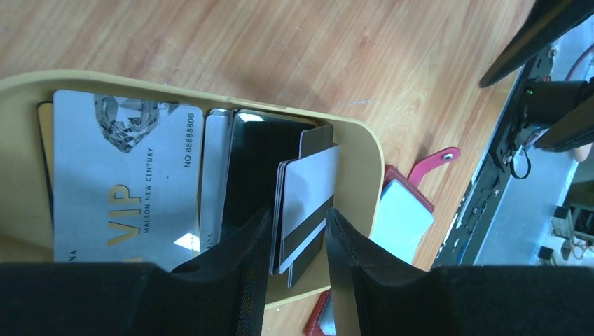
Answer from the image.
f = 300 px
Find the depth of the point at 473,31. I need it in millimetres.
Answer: About 309 millimetres
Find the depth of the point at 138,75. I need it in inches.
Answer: About 5.3 inches
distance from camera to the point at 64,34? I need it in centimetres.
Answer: About 11.6 centimetres
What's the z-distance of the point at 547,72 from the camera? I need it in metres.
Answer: About 0.461 metres
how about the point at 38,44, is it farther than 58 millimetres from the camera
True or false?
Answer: True
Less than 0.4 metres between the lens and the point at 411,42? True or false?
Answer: True
